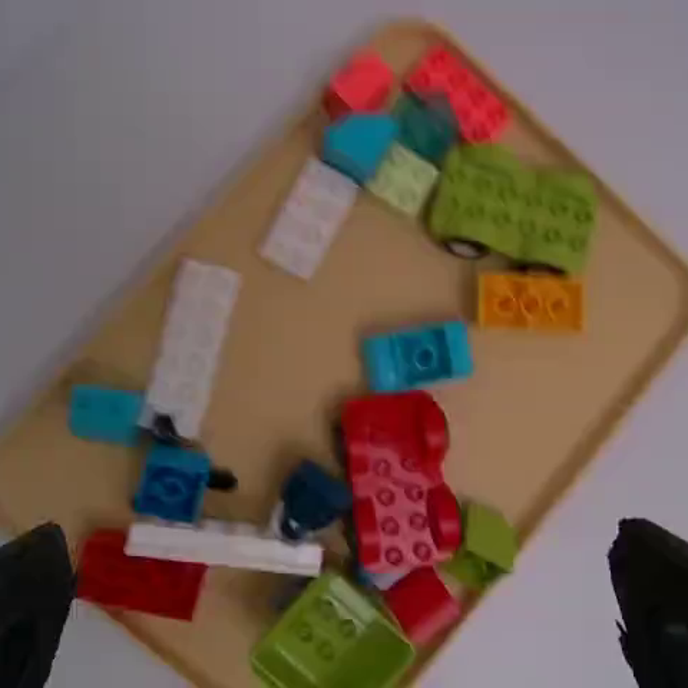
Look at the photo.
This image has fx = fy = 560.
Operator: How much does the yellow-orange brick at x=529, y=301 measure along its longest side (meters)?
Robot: 0.06 m
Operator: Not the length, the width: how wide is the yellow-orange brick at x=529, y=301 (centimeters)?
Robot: 3 cm
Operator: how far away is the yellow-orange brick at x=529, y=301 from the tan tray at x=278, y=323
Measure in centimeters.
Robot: 15 cm
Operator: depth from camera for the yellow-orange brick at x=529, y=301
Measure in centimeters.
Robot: 32 cm
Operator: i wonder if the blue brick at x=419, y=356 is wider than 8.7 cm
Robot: no
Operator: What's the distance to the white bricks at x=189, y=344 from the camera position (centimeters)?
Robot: 31 cm
